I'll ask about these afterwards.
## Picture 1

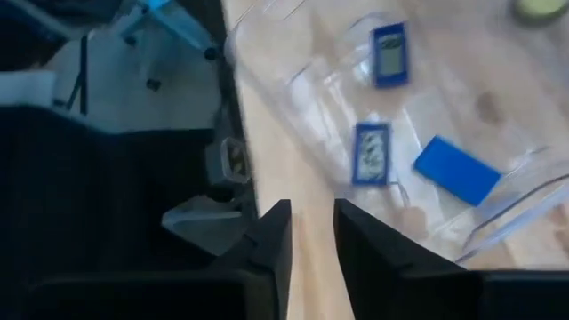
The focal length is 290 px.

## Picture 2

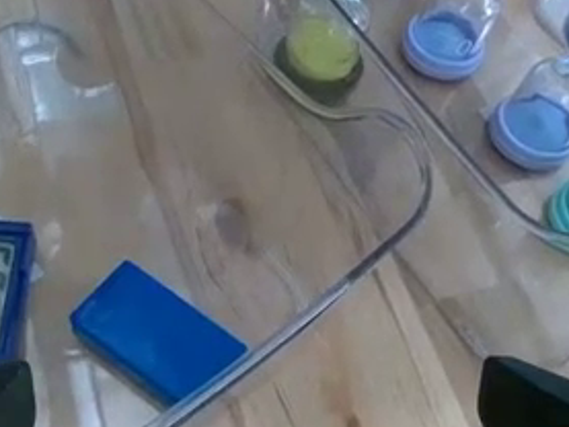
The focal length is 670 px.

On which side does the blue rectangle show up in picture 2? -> Left.
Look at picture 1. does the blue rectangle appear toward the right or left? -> Right.
